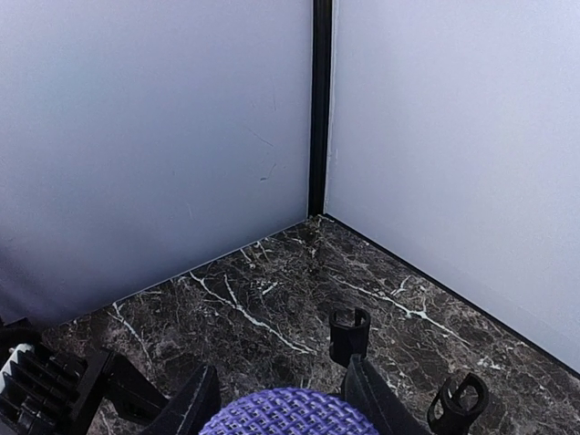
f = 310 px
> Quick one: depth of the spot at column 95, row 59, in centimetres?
36.4 centimetres
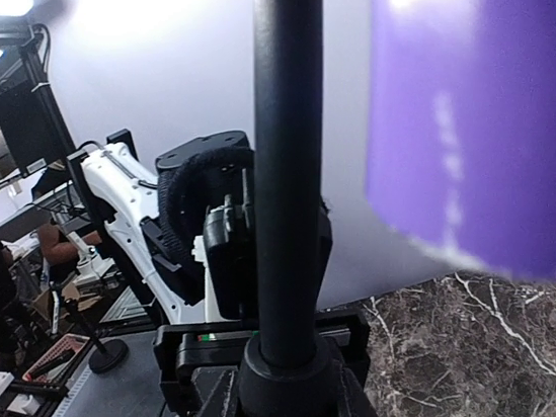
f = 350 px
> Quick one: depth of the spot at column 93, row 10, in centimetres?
51.6 centimetres
